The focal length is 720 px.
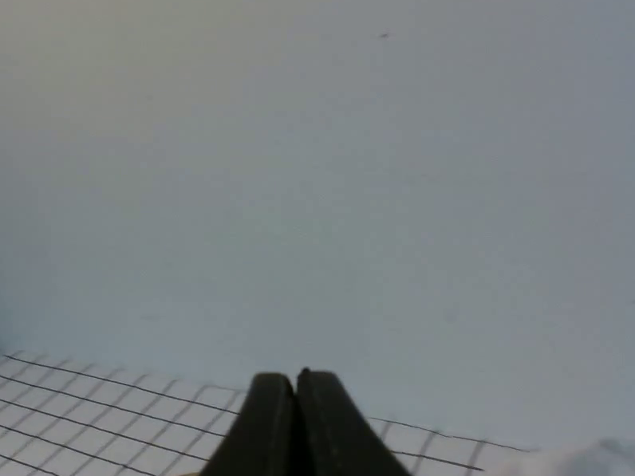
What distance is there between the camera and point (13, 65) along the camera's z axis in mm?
802

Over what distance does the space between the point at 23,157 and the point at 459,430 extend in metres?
0.591

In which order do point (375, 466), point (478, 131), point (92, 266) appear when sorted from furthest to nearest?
point (92, 266) > point (478, 131) > point (375, 466)

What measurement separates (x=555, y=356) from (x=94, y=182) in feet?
1.721

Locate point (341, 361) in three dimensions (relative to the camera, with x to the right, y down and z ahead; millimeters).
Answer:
(25, 132, 773)

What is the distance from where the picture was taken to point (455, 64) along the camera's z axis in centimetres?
58.1

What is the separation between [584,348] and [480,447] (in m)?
0.155

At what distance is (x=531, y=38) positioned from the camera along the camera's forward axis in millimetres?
548

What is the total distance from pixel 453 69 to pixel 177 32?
26.9cm

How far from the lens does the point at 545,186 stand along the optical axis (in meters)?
0.593

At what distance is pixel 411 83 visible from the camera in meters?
0.603

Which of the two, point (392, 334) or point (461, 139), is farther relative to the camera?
point (392, 334)

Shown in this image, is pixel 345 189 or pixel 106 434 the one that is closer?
pixel 345 189

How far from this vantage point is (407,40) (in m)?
0.590

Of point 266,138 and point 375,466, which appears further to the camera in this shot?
point 266,138

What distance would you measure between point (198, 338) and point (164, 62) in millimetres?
333

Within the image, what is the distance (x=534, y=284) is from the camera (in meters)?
0.635

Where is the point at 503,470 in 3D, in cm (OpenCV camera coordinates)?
(11.9, 14.9, 47.4)

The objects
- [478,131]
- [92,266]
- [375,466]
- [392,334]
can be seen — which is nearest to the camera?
[375,466]

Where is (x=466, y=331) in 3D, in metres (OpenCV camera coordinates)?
(0.138, 0.087, 0.687)

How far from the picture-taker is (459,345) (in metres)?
0.698

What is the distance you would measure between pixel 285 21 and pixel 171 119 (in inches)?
6.79

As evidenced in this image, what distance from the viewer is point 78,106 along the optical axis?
785 mm
